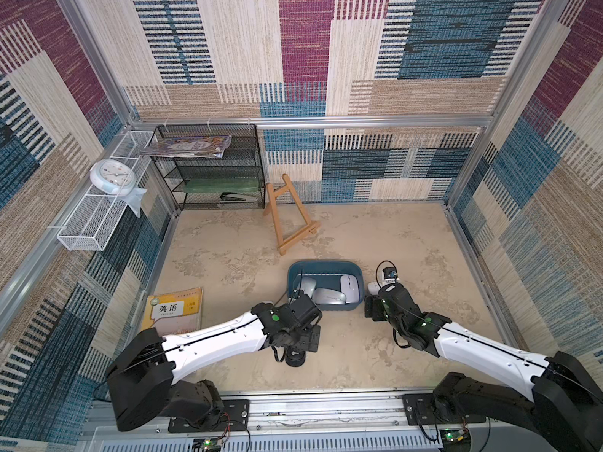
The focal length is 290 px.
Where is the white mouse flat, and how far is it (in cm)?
(349, 283), 96.1 cm
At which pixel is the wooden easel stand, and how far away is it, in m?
(312, 227), 1.088 m
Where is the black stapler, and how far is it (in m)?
(225, 196), 1.107 m
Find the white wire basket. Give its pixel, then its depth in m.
(90, 227), 0.711 m
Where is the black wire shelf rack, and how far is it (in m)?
(230, 179), 1.121 m
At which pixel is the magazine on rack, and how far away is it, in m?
(209, 146), 0.888 m
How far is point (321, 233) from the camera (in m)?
1.131
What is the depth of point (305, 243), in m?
1.107
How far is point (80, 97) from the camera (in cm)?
75.2
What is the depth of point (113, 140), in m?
0.871
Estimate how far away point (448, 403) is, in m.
0.654
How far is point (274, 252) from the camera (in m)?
1.073
